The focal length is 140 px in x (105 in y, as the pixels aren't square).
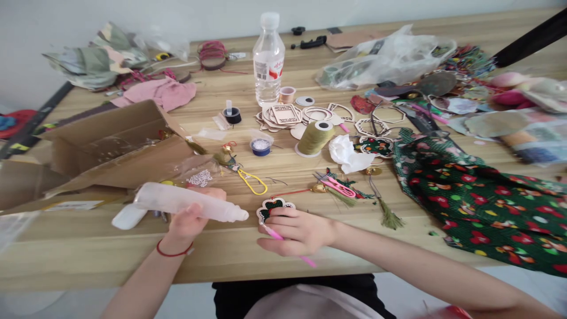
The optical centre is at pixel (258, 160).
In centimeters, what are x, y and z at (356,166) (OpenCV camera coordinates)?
(21.1, 1.7, 29.8)

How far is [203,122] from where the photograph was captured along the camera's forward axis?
0.412 metres

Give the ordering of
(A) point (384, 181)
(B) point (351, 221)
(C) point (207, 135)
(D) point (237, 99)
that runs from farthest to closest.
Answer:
(D) point (237, 99) > (C) point (207, 135) > (A) point (384, 181) > (B) point (351, 221)

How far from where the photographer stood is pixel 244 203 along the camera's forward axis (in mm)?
292

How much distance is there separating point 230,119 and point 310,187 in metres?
0.314

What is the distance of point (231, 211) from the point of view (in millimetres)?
149

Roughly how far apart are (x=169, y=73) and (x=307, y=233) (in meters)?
0.738

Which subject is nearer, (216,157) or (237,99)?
(216,157)

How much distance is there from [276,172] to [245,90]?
0.398 meters

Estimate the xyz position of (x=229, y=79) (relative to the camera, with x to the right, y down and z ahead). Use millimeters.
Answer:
(-109, -401, 515)

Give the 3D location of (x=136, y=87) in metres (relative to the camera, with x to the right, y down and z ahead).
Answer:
(-0.375, -0.294, 0.424)

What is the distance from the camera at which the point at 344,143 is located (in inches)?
11.87

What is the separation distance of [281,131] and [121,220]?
43.8 centimetres

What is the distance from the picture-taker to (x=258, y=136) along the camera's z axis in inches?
11.57

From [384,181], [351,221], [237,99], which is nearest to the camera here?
[351,221]

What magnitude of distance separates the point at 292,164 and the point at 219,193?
0.667 feet

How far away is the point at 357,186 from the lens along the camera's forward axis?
0.964 feet

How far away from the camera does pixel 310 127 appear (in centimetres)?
25.1

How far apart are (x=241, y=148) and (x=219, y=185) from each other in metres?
0.133

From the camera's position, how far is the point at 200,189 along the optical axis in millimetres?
188

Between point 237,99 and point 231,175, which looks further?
point 237,99

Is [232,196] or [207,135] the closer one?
[232,196]

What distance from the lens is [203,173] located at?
0.329 m
